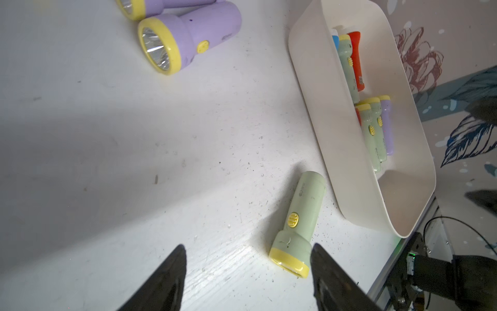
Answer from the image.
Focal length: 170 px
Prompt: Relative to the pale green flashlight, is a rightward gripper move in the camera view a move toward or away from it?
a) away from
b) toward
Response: b

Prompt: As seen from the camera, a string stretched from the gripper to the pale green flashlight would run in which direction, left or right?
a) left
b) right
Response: b

